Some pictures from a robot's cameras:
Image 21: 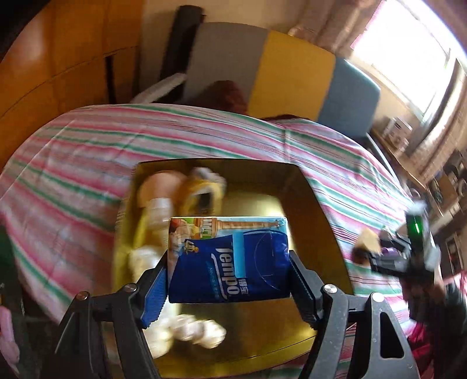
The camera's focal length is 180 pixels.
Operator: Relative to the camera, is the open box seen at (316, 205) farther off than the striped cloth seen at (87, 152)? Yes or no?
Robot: No
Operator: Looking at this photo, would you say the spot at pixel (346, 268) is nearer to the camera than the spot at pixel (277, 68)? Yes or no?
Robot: Yes
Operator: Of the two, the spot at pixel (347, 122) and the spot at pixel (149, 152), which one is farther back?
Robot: The spot at pixel (347, 122) is the more distant one.
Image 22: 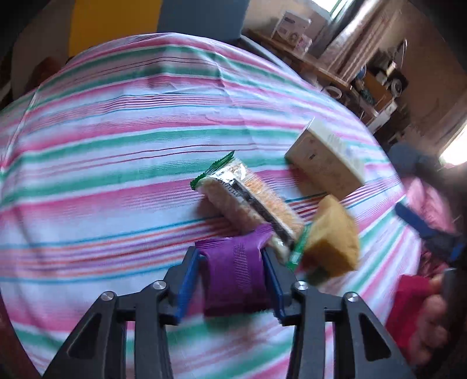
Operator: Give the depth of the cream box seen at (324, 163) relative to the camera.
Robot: 186 millimeters, roughly.
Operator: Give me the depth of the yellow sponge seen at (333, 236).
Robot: Estimated at 131 millimeters.
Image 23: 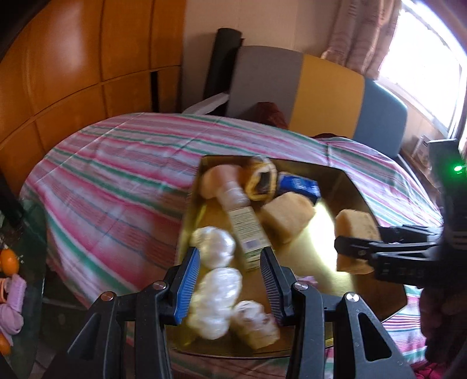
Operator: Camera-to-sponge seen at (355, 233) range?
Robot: Close to 143 millimeters.
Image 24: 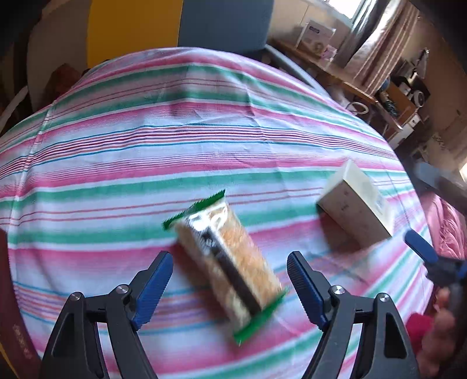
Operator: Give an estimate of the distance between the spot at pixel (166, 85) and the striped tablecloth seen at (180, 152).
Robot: It's about 113 millimeters.
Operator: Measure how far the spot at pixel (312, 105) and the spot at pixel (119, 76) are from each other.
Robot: Best guess: 359 millimeters.
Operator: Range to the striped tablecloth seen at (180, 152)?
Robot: Estimated at 182 millimeters.
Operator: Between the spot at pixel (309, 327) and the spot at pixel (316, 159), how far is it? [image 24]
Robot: The distance is about 212 millimeters.
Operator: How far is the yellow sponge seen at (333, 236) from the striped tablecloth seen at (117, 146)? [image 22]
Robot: Somewhere around 215 millimeters.
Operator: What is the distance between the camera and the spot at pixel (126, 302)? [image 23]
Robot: I'd estimate 65 millimeters.
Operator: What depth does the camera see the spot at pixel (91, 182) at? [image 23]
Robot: 288 millimeters or so.
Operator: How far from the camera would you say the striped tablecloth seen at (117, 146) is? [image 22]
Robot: Depth: 145 millimeters.
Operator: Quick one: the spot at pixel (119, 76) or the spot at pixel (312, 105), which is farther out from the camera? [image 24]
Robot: I think the spot at pixel (312, 105).
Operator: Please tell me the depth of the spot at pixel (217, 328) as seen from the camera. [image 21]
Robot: It's 157 millimeters away.
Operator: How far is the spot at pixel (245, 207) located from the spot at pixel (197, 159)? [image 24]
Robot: They're about 70 millimeters apart.
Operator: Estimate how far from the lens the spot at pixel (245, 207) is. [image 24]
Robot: Looks like 170 millimeters.
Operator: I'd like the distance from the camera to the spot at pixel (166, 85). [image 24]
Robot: 198 millimeters, roughly.
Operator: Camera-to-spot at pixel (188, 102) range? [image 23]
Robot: 1254 millimeters from the camera.
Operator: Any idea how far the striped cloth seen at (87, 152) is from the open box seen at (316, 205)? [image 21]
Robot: Close to 476 millimeters.
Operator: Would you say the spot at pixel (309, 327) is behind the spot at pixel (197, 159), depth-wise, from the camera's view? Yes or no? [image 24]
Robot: No
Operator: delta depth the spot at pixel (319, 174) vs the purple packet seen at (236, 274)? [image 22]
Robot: Estimated 96 millimeters.
